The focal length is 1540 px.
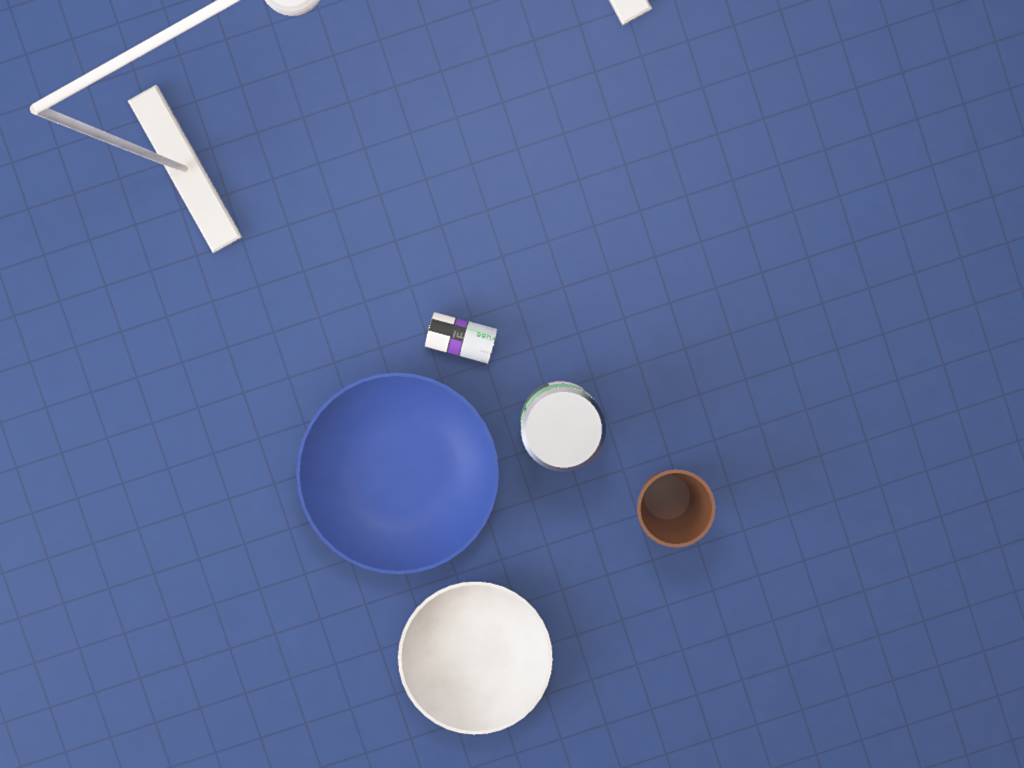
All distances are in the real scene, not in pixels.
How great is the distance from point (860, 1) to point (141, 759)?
98.3cm

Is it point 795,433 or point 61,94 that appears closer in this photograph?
point 61,94

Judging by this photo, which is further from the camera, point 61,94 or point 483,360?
point 483,360

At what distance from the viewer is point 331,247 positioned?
4.719 feet

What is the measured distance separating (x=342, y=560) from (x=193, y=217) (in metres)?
0.350

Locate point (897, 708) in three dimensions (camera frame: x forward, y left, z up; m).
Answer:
(1.461, -0.366, -0.308)

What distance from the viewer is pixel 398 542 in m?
1.440

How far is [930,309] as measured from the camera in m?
1.441

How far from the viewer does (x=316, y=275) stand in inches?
56.68

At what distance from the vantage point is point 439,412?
1434 millimetres

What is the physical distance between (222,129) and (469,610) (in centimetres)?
50.6

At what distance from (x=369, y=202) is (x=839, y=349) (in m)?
0.461

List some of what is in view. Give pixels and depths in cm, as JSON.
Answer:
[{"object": "cup", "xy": [675, 508], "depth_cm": 144.7}, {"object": "can", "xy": [562, 426], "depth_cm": 133.7}]

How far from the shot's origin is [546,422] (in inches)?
52.62

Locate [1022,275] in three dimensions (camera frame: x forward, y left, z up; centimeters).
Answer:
(143.9, -47.8, 10.2)

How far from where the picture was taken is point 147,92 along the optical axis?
1419 mm

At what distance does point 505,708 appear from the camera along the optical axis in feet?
4.736
